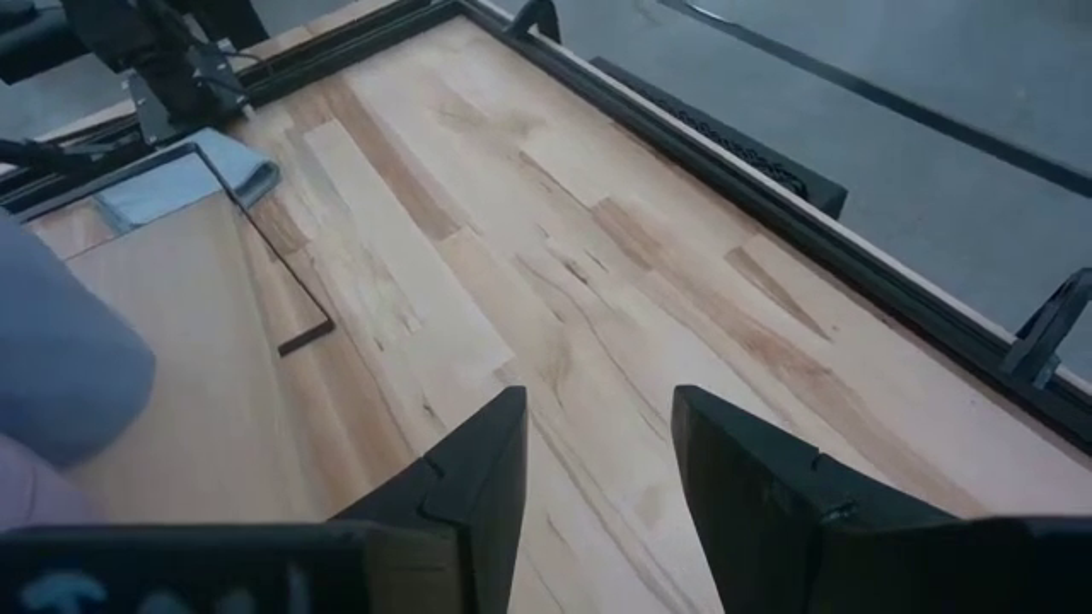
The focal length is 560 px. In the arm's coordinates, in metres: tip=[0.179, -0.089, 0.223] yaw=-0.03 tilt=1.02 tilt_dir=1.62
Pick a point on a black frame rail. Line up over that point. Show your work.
Black frame rail: pixel (1055, 399)
Where the gripper would land: (622, 612)
Offset right in the picture: about 0.257 m
Offset up in the picture: about 0.103 m
Picture right, in the arm's axes = (cos(yaw), sin(yaw)) = (cos(-0.03), sin(-0.03)) = (1.000, -0.030)
Picture up, in the arm's axes = (-sin(yaw), cos(yaw)) = (0.030, 1.000)
Move = offset right * picture right + offset up * picture up = 0.257 * (1.000, -0.030) + 0.103 * (0.030, 1.000) = (0.260, 0.095) m
Goal = tip + move = (0.179, -0.089) + (0.260, 0.095) = (0.439, 0.006) m
Length of the move = sqrt(0.260^2 + 0.095^2) = 0.277 m
Lined up to begin with (within 0.02 m)? 0.277 >= 0.02, so no
